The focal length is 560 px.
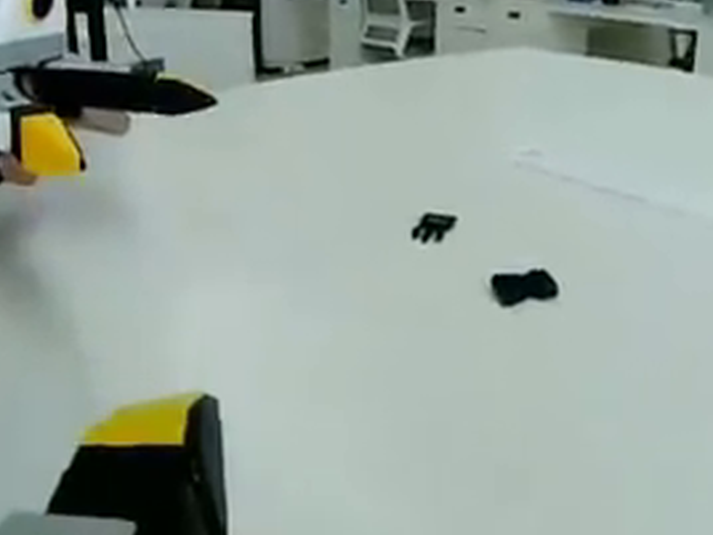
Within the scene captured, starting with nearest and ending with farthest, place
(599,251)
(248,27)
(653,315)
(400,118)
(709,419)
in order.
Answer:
(709,419)
(653,315)
(599,251)
(400,118)
(248,27)

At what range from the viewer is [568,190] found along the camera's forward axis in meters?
0.381

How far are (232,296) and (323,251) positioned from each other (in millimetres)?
65

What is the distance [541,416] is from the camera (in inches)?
8.02

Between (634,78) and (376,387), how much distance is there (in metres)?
0.754

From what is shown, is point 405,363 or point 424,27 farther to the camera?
point 424,27

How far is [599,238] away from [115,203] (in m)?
0.354

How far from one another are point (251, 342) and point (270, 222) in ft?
0.420

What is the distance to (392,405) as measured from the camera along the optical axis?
0.731ft

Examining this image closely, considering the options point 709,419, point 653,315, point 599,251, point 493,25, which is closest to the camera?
point 709,419

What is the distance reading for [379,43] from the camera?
3497 mm

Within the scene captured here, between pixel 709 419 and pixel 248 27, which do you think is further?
pixel 248 27

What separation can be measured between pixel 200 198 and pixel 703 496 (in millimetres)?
374

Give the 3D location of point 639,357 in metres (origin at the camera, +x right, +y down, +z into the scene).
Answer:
(0.119, 0.043, 0.219)

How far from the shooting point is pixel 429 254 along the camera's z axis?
32.1cm

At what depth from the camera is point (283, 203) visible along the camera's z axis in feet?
1.308

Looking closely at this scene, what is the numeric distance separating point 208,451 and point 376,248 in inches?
9.29

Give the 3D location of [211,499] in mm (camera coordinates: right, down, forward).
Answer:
(-29, 43, 96)

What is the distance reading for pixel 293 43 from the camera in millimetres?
4637

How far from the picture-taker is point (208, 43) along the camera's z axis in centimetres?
207.2

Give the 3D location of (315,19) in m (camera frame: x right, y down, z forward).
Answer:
(-0.446, -2.084, 4.535)

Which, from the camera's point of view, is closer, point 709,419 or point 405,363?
point 709,419

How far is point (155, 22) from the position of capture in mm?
1964
